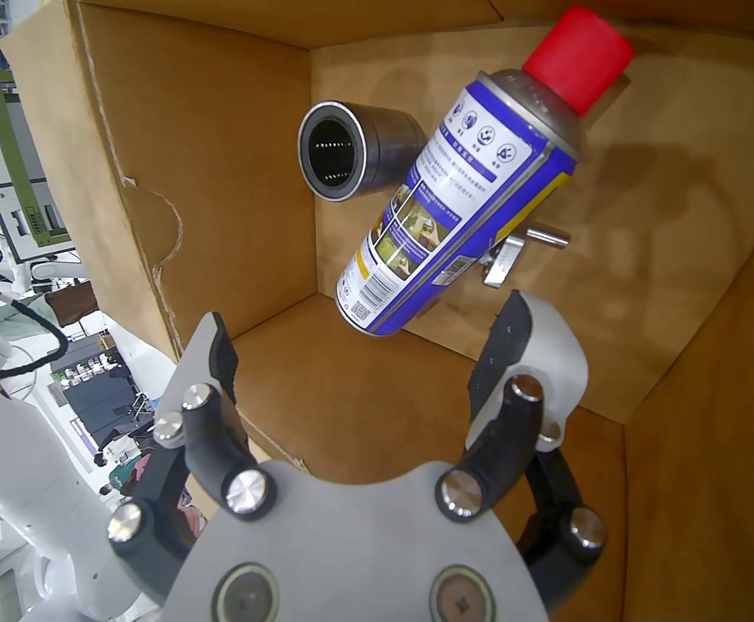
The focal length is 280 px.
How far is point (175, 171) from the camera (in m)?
0.168
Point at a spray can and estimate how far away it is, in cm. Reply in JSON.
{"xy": [506, 143], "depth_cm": 10.9}
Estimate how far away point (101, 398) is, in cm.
369.6
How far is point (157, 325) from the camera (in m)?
0.202
